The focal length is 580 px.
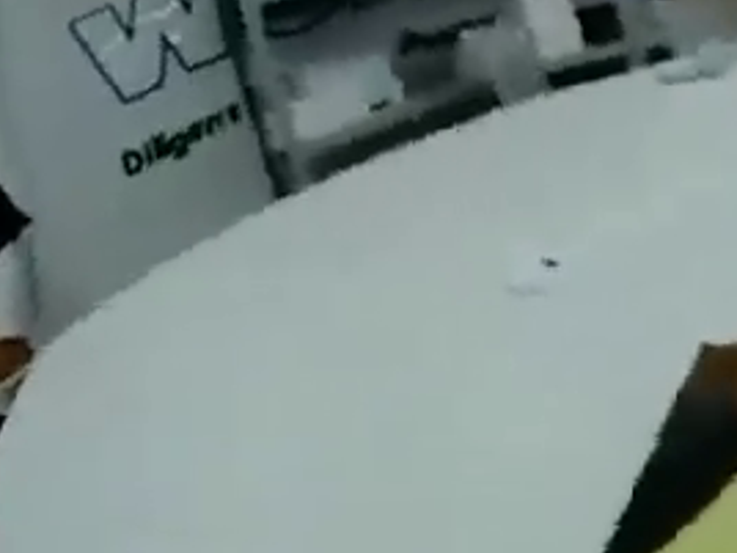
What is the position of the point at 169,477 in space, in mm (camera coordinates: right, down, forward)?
(-116, 102, 300)

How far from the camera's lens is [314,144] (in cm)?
189.8

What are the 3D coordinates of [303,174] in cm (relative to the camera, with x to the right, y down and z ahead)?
(-22.3, -33.3, 190.8)

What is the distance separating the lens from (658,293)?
0.27m

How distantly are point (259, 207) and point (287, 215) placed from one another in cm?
179.2

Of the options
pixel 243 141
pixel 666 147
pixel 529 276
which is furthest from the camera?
pixel 243 141

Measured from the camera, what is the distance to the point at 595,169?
489 millimetres

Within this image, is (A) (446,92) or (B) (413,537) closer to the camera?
(B) (413,537)

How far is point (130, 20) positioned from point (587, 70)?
2074 mm

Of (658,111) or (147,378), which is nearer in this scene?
(147,378)

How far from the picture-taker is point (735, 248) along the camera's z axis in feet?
0.92

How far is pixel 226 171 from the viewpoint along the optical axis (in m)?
2.43

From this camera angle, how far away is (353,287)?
1.408 ft

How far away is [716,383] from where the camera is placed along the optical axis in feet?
0.57

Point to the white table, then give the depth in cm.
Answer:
(301, 394), 31.7 cm

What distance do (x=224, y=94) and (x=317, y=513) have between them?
7.852 feet

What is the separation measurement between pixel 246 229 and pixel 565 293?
576 mm

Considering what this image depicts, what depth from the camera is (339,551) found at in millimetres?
199
